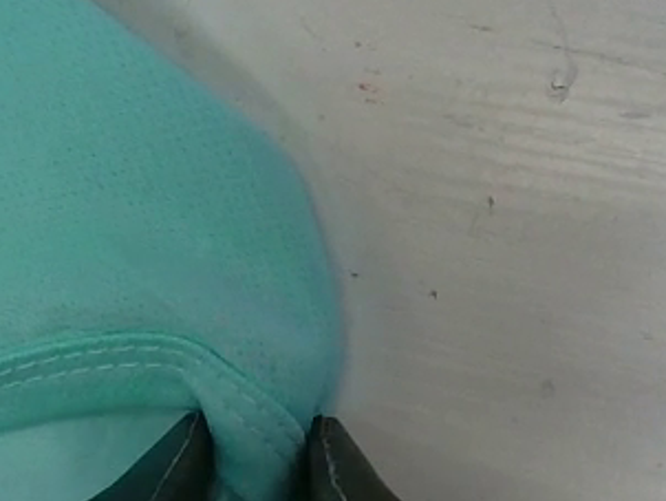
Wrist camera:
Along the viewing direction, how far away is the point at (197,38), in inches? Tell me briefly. Seen from the camera, the point at (197,38) lies at a depth of 6.2 in.
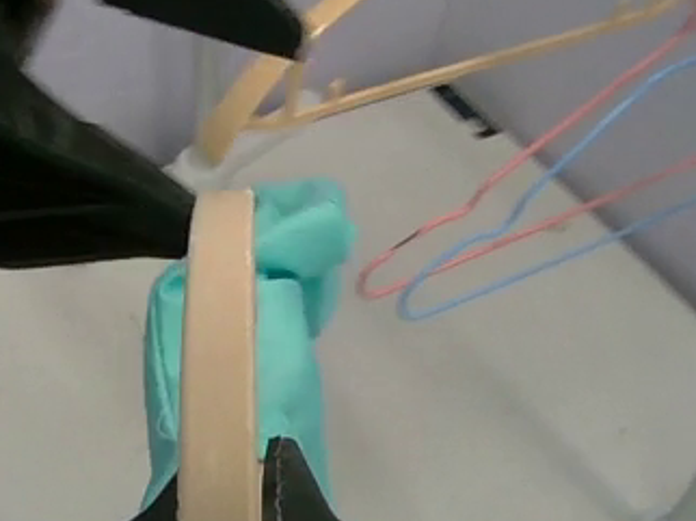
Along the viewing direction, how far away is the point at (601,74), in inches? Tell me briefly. Seen from the camera, the point at (601,74) lies at a depth of 35.7 in.
